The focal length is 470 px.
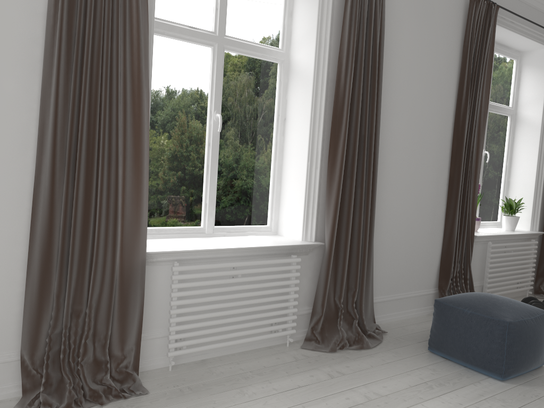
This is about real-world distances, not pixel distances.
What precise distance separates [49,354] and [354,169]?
6.84 ft

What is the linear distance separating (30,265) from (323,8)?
235 cm

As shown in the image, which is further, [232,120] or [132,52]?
[232,120]

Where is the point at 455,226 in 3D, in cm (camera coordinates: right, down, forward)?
(157, 19, 404)

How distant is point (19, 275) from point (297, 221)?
1735mm

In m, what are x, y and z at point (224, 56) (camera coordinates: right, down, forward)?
(-0.31, -0.97, 3.11)

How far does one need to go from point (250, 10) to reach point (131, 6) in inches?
43.6

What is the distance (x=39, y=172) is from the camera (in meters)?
2.17

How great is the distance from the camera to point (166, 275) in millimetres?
2634

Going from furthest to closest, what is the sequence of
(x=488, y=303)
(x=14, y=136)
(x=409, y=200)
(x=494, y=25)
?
(x=494, y=25)
(x=409, y=200)
(x=488, y=303)
(x=14, y=136)

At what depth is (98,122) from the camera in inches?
87.3

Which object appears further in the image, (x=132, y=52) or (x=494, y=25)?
(x=494, y=25)

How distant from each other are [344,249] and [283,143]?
881 millimetres

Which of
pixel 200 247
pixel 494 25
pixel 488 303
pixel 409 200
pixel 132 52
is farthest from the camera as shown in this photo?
pixel 494 25

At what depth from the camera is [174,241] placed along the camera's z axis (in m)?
2.83

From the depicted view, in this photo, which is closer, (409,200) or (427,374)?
(427,374)

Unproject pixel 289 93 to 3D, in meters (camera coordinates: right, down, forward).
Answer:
(0.13, -0.79, 3.35)

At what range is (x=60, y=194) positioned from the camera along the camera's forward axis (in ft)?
7.14

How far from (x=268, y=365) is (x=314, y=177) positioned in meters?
1.25

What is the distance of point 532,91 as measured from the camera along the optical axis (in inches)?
199

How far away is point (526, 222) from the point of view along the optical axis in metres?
5.10

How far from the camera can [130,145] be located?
2.32 metres

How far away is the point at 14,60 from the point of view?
2109 mm
